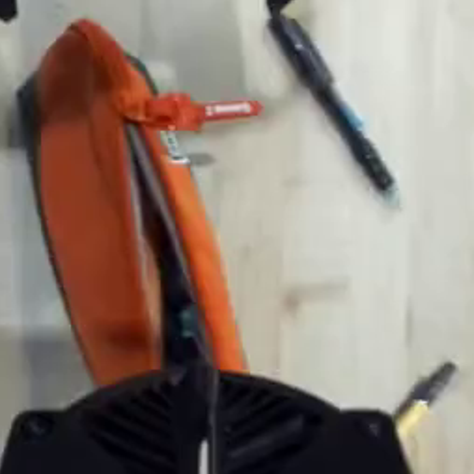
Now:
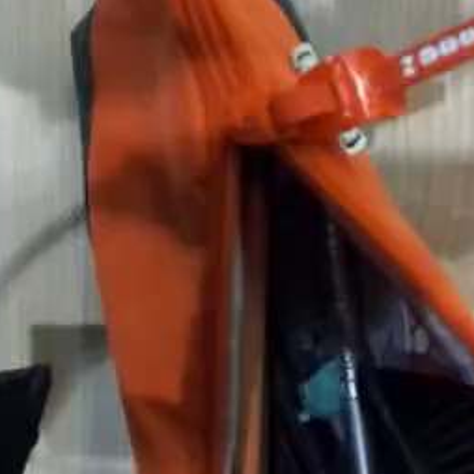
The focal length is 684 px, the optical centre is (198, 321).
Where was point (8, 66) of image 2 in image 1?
out of view
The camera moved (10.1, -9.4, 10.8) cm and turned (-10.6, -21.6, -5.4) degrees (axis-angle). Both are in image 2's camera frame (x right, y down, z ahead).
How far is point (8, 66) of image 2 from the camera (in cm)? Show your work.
Same point in image 1: out of view, so can't triangulate
Depth: about 26.3 cm
